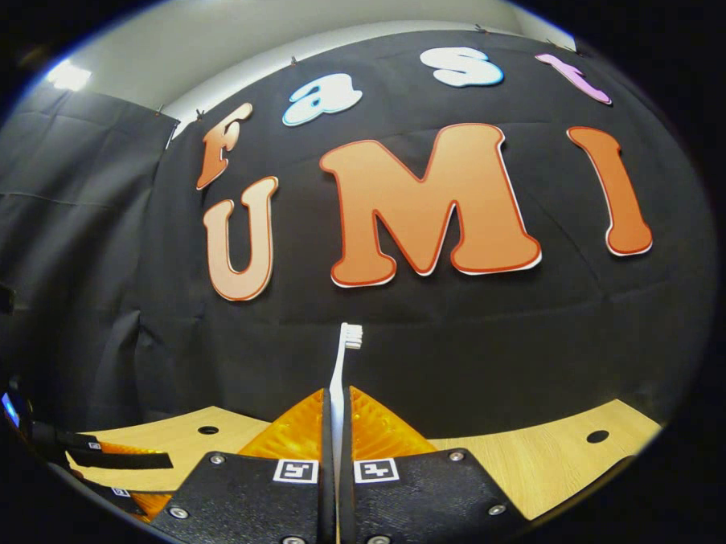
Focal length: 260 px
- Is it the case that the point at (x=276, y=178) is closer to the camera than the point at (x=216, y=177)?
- Yes.
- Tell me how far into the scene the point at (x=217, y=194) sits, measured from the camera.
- 61.6 cm.
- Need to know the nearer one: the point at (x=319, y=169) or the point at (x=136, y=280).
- The point at (x=319, y=169).
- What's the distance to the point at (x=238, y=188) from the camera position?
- 57.8 cm.
